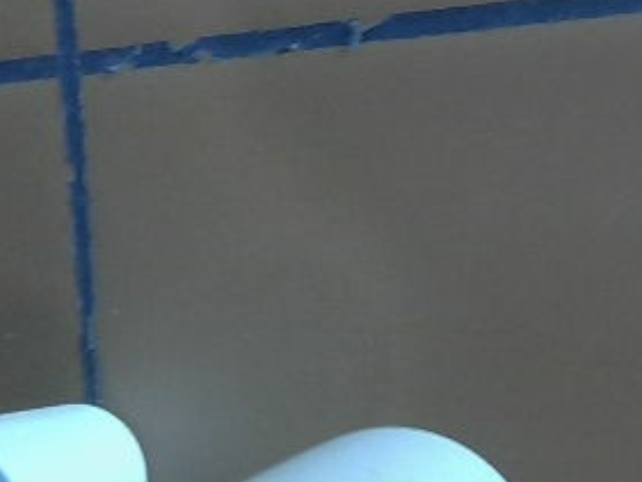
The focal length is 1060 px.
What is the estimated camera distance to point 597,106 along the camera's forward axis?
36.2cm

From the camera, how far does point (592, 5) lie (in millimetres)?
359

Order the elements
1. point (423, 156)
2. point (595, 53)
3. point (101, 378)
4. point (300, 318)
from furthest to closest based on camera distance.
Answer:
point (101, 378)
point (300, 318)
point (423, 156)
point (595, 53)

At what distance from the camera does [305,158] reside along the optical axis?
40.7 cm

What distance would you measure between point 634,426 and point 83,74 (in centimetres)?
25.6

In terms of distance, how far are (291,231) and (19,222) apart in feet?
0.40

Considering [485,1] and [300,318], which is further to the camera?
[300,318]

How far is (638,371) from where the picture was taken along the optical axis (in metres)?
0.36

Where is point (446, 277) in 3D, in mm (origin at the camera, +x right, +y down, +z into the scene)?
(46, 14, 389)

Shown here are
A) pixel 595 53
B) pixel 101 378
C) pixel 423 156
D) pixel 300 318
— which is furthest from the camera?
pixel 101 378

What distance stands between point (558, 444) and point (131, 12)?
0.773 ft

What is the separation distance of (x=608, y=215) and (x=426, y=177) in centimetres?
6.9

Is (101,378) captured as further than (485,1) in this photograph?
Yes

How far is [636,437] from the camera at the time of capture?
0.37 metres

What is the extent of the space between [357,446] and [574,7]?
0.20 metres

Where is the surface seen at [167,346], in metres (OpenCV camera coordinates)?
(-0.059, 0.041, 0.437)

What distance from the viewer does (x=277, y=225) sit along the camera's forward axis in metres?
0.41

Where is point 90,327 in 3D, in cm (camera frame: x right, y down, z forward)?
(-9.2, 3.4, 45.0)

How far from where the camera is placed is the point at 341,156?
0.40 metres

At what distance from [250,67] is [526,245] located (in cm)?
12.8

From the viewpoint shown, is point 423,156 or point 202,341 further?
point 202,341

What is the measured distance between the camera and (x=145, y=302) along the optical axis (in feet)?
1.44

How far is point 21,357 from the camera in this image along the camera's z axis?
464 mm
